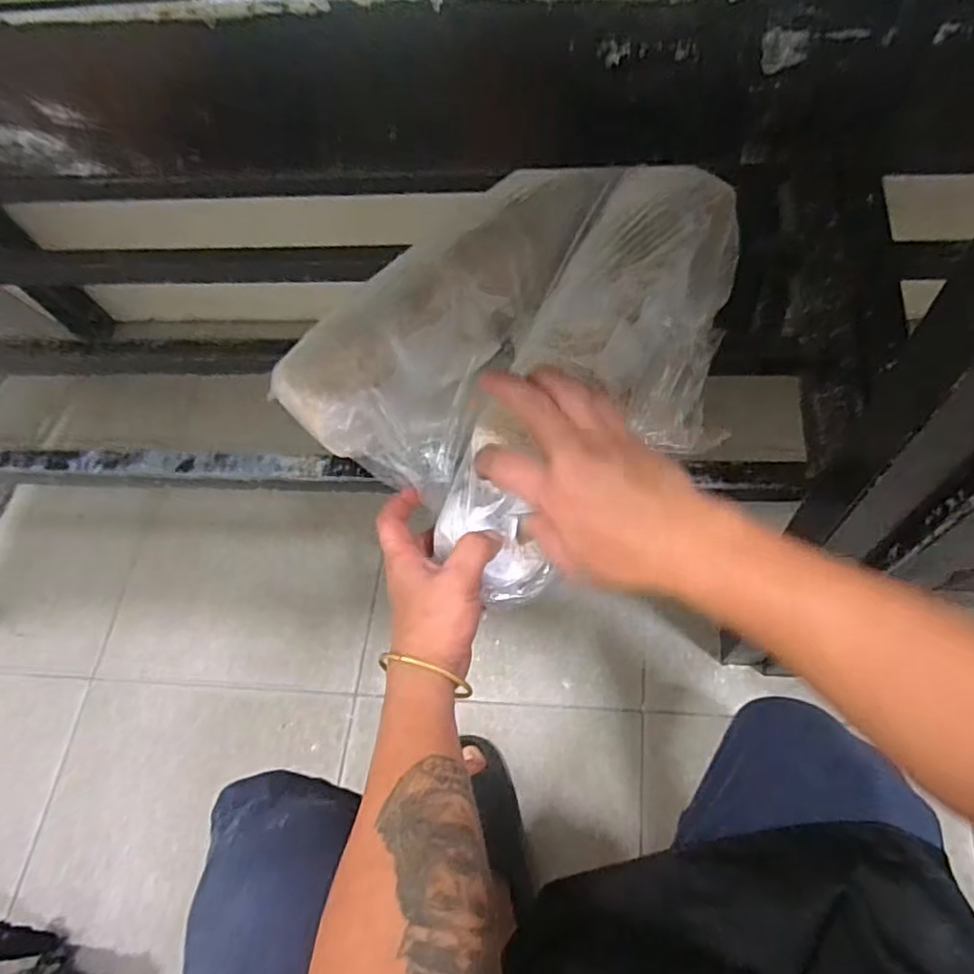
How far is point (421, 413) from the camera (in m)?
0.453
